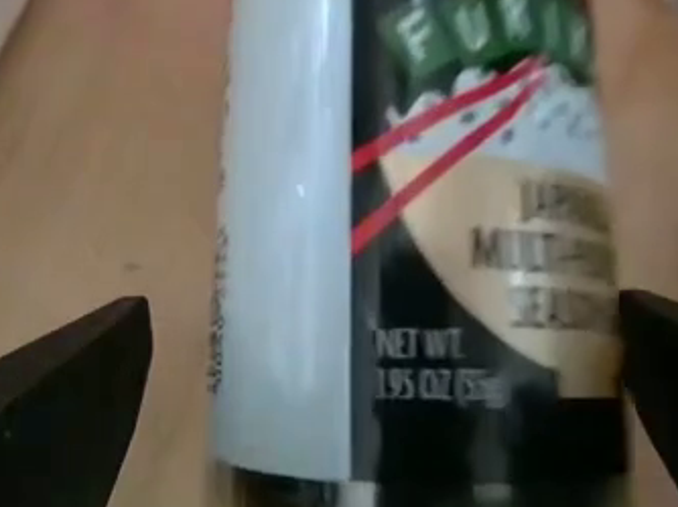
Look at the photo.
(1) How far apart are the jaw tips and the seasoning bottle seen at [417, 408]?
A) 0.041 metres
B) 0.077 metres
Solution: A
